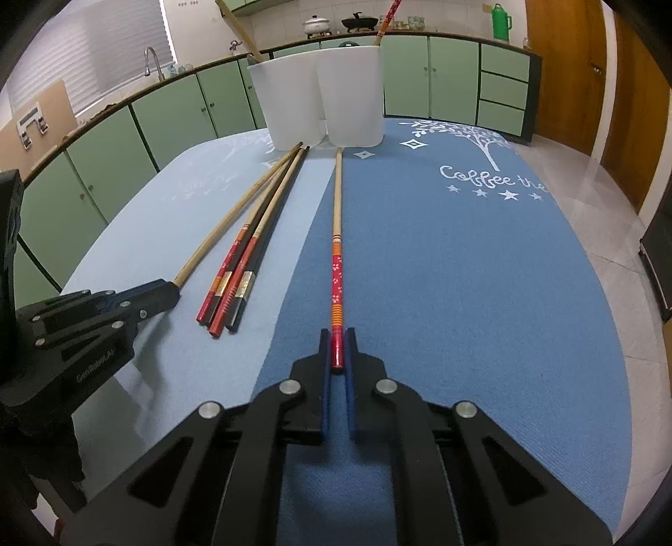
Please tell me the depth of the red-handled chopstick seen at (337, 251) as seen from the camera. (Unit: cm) 16.1cm
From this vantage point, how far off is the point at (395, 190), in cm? 20.3cm
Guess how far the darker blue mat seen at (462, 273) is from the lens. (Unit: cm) 14.1cm
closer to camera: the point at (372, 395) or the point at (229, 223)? the point at (372, 395)
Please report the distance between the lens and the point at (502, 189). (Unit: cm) 19.2cm
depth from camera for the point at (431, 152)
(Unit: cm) 24.6cm
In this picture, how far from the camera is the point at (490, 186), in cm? 19.7cm
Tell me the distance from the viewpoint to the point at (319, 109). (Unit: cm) 25.3cm
